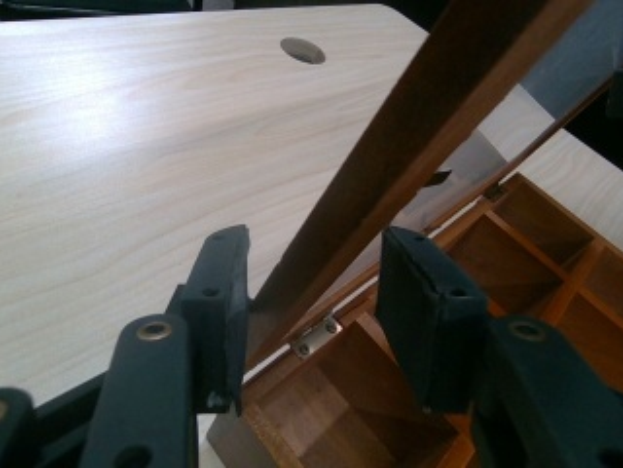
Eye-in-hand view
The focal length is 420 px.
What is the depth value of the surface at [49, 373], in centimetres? ~16.9 centimetres
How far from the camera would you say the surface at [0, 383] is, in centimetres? ~16.0 centimetres
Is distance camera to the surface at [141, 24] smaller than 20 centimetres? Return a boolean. False
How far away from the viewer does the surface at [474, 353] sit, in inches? ~3.0 inches
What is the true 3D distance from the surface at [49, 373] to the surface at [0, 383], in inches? ~0.7 inches
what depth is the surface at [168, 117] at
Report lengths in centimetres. ~29.8 centimetres
